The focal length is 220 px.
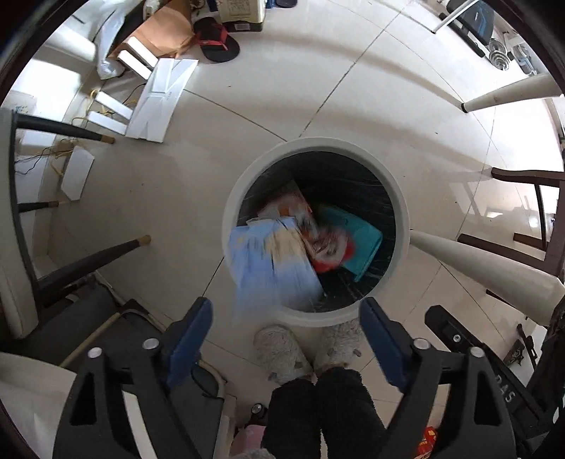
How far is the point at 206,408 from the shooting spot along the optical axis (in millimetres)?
439

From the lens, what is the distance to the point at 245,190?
25.5 centimetres

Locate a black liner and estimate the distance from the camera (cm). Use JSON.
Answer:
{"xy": [379, 203], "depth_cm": 29.6}

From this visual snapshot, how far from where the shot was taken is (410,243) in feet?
1.71

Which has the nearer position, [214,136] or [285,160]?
[285,160]

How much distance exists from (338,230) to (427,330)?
0.62m

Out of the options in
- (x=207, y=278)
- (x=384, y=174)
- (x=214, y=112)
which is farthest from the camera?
(x=207, y=278)

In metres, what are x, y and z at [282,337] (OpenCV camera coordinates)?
(-0.008, 0.252, 0.526)

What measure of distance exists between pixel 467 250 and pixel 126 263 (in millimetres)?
830

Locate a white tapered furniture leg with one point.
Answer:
(487, 265)

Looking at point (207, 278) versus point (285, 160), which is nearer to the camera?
point (285, 160)

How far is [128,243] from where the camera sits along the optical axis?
1.294ft

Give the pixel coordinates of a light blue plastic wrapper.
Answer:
(272, 261)

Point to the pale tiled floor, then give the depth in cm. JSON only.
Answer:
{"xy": [283, 88], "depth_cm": 44.7}

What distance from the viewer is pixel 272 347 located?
0.51 metres

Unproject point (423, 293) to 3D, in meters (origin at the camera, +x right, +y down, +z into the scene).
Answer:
(0.445, 0.174, 0.592)

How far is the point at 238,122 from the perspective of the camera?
18.02 inches

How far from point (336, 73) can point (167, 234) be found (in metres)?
0.61

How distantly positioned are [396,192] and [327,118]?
1.039ft

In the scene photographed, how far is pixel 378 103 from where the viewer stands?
1.527ft

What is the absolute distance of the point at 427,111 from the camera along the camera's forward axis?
0.47 meters
